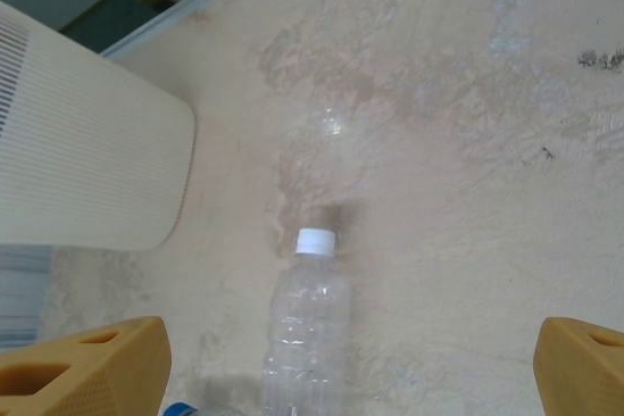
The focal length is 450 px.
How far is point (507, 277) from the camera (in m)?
0.307
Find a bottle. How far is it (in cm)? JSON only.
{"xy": [301, 401], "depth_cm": 32.6}
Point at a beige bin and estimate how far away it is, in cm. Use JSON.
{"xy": [90, 144], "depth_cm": 44.3}
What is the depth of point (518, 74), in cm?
33.9
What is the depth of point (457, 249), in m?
0.332
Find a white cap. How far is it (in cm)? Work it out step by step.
Location: (314, 241)
Endpoints: (298, 240), (334, 243)
Span in the image = sqrt((334 - 298)^2 + (243 - 240)^2) = 36 px
Actual span: about 2.9 cm
Depth = focal length * actual span / span in the image = 450 * 2.9 / 36 = 36.2 cm
